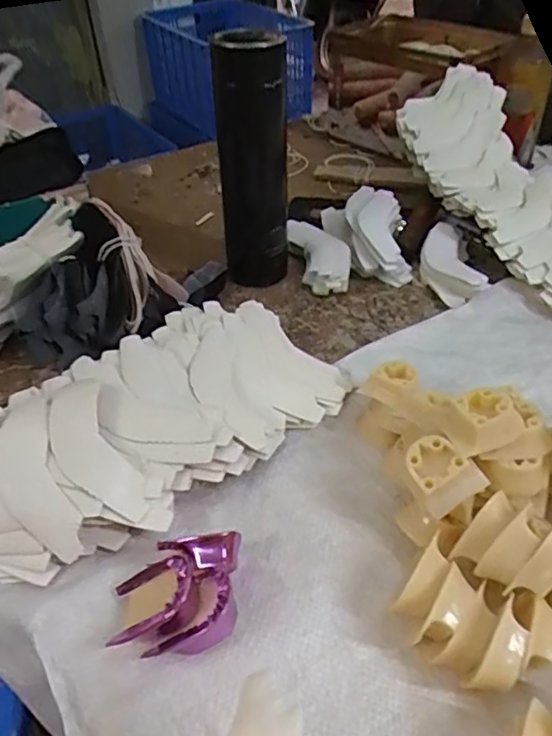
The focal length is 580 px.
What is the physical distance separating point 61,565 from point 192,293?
0.952ft

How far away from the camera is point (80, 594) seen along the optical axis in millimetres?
338

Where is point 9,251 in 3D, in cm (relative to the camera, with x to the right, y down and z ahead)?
(-23.4, -10.3, 51.2)

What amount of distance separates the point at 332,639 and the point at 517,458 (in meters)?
0.149

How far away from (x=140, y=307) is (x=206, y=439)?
0.624 ft

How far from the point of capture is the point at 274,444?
1.337 feet

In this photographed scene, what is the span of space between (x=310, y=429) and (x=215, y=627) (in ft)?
0.568

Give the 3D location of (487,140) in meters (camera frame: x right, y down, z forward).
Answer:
(0.249, -0.267, 0.685)

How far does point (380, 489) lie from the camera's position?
0.402 m

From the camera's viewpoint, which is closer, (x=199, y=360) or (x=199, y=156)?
(x=199, y=360)

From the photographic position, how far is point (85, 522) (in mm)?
352

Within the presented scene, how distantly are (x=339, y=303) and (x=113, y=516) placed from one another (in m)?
0.323

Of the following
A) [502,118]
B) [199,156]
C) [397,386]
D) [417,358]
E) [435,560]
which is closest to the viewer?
[435,560]

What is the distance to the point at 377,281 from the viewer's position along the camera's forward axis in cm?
61.4

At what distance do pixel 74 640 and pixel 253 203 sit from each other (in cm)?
42.3

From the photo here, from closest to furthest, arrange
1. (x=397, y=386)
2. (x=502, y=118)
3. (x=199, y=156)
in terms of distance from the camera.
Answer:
(x=397, y=386) → (x=502, y=118) → (x=199, y=156)

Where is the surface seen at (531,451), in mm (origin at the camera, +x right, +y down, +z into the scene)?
(150, 49, 343)

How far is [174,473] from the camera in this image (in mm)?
375

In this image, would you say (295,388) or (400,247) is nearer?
(295,388)

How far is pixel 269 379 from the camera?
443mm

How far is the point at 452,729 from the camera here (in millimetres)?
290

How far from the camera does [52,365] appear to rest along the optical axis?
507 millimetres
